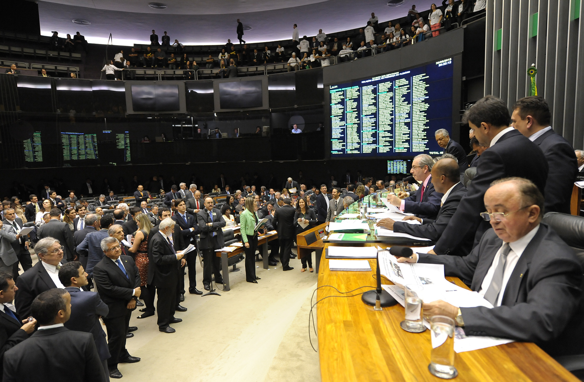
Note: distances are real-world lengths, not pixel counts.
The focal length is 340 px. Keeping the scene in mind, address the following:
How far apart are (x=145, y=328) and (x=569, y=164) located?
5394 mm

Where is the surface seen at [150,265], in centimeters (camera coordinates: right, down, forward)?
(-204, 108, 488)

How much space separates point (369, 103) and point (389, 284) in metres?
10.9

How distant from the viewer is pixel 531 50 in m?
7.02

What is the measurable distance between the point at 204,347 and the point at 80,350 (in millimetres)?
2435

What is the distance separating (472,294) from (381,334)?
505mm

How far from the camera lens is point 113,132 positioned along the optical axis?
53.5 ft

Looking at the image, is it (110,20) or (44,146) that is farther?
(110,20)

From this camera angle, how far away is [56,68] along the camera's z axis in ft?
51.4

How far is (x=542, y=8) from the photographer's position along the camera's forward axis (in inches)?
260

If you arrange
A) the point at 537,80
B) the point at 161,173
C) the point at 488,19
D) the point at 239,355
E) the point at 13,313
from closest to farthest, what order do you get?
1. the point at 13,313
2. the point at 239,355
3. the point at 537,80
4. the point at 488,19
5. the point at 161,173

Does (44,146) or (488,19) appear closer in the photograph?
(488,19)

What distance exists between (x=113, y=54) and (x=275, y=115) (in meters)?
11.2

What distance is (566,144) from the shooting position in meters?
2.41

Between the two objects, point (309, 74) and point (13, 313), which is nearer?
point (13, 313)

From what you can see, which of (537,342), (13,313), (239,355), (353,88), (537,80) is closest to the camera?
(537,342)

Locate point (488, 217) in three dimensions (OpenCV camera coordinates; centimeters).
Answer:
(89, 12, 153)

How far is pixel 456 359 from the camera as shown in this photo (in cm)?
115

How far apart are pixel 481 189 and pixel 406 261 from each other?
584 mm

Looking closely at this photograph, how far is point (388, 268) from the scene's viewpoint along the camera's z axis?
5.82 ft

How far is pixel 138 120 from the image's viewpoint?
1689 cm

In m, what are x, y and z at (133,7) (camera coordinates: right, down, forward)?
(-8.61, -10.01, 18.41)

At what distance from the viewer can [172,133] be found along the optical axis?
17125 millimetres
